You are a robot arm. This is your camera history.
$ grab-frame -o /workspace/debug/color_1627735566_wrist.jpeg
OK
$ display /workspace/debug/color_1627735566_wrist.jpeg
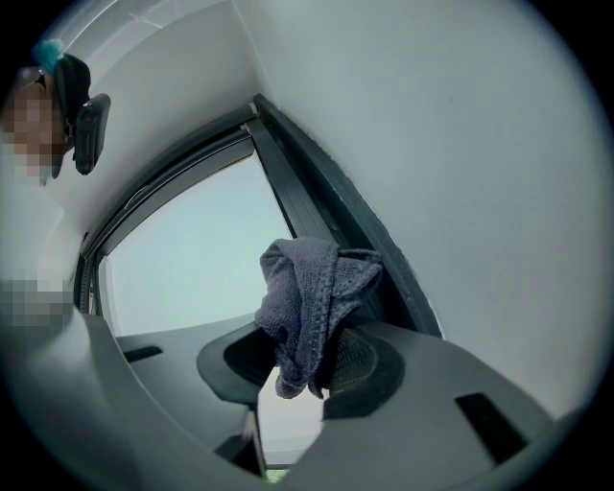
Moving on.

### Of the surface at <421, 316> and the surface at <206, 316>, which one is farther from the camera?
surface at <206, 316>

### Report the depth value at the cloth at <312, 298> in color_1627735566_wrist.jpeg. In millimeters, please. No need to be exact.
64

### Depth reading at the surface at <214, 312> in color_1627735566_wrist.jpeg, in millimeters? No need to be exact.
256

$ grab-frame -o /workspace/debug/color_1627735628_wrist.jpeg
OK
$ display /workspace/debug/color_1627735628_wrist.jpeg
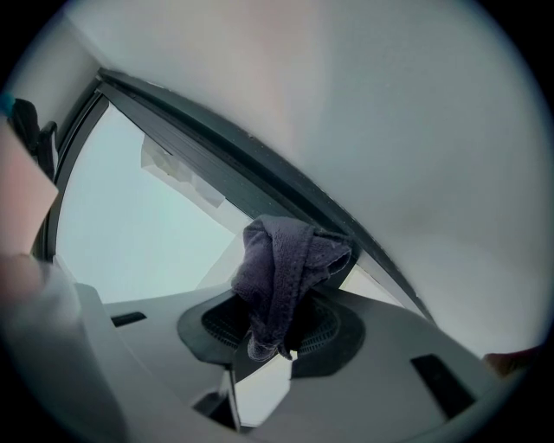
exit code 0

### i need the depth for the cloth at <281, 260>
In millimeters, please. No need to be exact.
70

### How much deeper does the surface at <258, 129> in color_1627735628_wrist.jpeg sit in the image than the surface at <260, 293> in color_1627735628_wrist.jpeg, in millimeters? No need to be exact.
38

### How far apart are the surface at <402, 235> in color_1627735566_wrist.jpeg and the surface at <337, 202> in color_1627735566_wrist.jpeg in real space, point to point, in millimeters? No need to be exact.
60

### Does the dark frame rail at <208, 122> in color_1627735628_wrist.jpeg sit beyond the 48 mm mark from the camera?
Yes

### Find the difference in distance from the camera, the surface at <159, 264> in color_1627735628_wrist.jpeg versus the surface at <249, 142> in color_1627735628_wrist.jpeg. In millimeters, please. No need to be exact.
174

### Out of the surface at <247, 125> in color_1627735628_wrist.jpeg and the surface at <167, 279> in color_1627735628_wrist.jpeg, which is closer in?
surface at <247, 125> in color_1627735628_wrist.jpeg

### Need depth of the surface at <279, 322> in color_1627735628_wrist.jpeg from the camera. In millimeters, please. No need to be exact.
60

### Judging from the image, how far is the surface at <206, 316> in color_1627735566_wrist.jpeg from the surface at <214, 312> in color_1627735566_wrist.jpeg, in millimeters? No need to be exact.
23

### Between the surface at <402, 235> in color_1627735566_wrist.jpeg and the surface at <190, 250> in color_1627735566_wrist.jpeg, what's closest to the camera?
surface at <402, 235> in color_1627735566_wrist.jpeg

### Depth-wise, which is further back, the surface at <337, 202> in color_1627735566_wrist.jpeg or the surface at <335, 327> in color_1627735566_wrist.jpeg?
surface at <337, 202> in color_1627735566_wrist.jpeg

